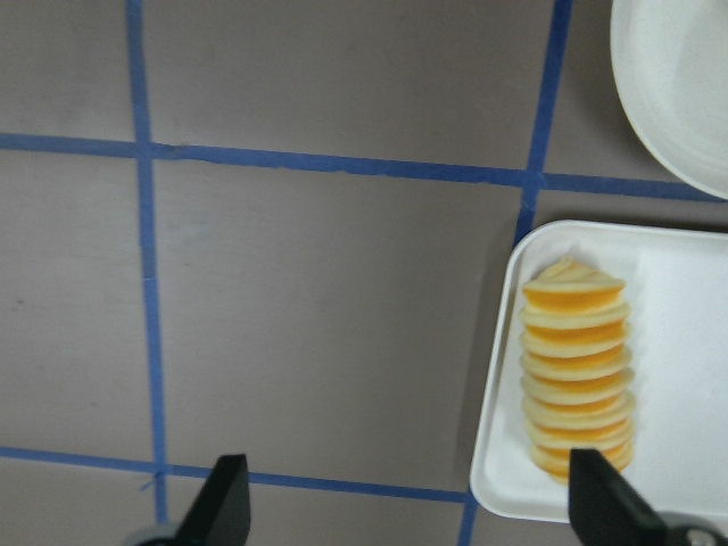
Is the point at (305, 495) more distant from the camera than 8 in? yes
Let me know the depth of the point at (72, 81). 12.3 in.
please estimate depth for the point at (158, 204) It's about 13.2 in away.
Depth estimate for the point at (259, 254), please. It's roughly 13.5 in from the lens.
Is the point at (702, 82) set back farther from the camera than the point at (134, 423)? no
What is the distance between the camera and the point at (332, 482)? It's 15.7 in away.
